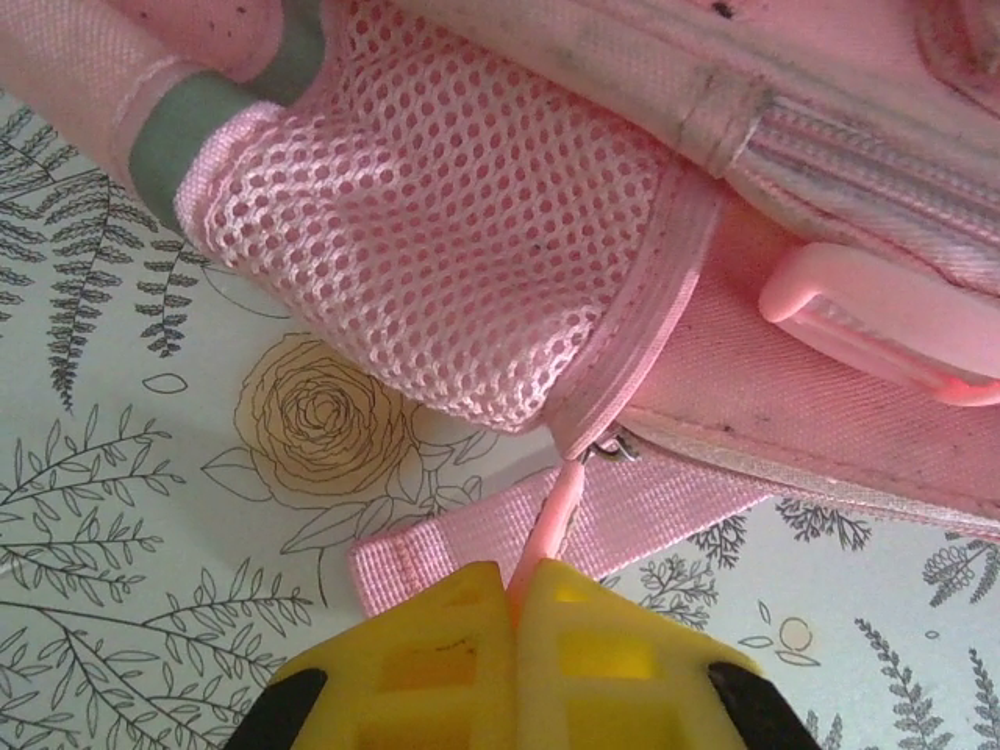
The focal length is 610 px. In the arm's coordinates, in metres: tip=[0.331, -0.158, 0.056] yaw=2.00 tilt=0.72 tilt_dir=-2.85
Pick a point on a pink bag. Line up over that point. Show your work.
Pink bag: at (658, 288)
Where the gripper would land: (495, 581)
Gap right in the picture ≈ 0.020 m
Gap up in the picture ≈ 0.045 m
Picture right, in the arm's axes = (cos(yaw), sin(yaw)) = (cos(2.00), sin(2.00)) = (-0.416, 0.909)
Picture up, in the arm's axes = (-sin(yaw), cos(yaw)) = (-0.909, -0.416)
Move = gap right × picture right + gap up × picture up = 0.020 × (-0.416, 0.909) + 0.045 × (-0.909, -0.416) = (-0.049, -0.001) m
New position = tip + move = (0.331, -0.158) + (-0.049, -0.001) = (0.282, -0.159) m
Length of the move = √((-0.049)² + (-0.001)²) = 0.049 m
Lined up to begin with (within 0.02 m)? 0.049 ≥ 0.02, so no
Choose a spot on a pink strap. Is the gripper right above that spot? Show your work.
Pink strap: at (661, 499)
Where the gripper would land: (495, 581)
Gap right in the picture ≈ 0.038 m
Gap up in the picture ≈ 0.017 m
Picture right, in the arm's axes = (cos(yaw), sin(yaw)) = (cos(2.00), sin(2.00)) = (-0.416, 0.909)
Picture up, in the arm's axes = (-sin(yaw), cos(yaw)) = (-0.909, -0.416)
Move = gap right × picture right + gap up × picture up = 0.038 × (-0.416, 0.909) + 0.017 × (-0.909, -0.416) = (-0.031, 0.027) m
New position = tip + move = (0.331, -0.158) + (-0.031, 0.027) = (0.300, -0.131) m
Length of the move = √((-0.031)² + 0.027²) = 0.041 m
Lined up (within 0.02 m)? 0.041 ≥ 0.02, so no
